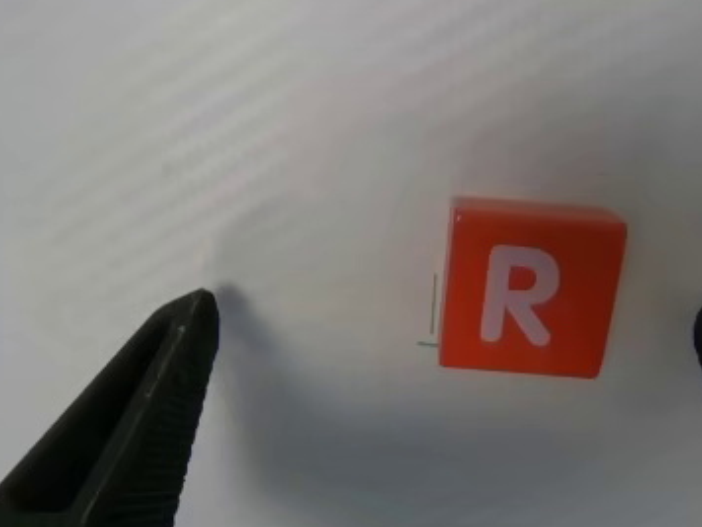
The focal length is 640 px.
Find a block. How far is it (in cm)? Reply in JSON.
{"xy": [535, 263], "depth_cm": 10.7}
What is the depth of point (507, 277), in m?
0.108
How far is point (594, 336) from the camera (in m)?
0.112
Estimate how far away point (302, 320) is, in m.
0.130
